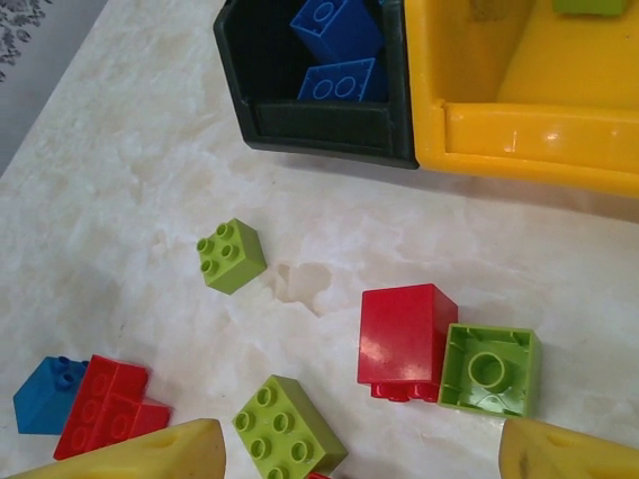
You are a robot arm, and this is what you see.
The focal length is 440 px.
In which direction, leftward or rightward from the camera, would a sideways sweep of the lime six-stud brick at <287, 436> bring it into contact with the upturned lime brick at <489, 369>? -> rightward
Which way must the camera pan, right or left, for the upturned lime brick at <489, 369> to arrive at the middle of the frame? -> right
A vertical line sweeps across the photo from right to left. Which does it reach last, the red brick at <405, 337> or the lime six-stud brick at <287, 436>? -> the lime six-stud brick
Suppose the wrist-camera picture is spun 180 degrees. Of the red brick at <405, 337> or the lime six-stud brick at <287, 436>, which ends up closer to the image's top? -> the lime six-stud brick
If the screen darkens row by row starting at the bottom, which of the lime six-stud brick at <287, 436> or the red brick at <405, 337> goes dark first? -> the lime six-stud brick
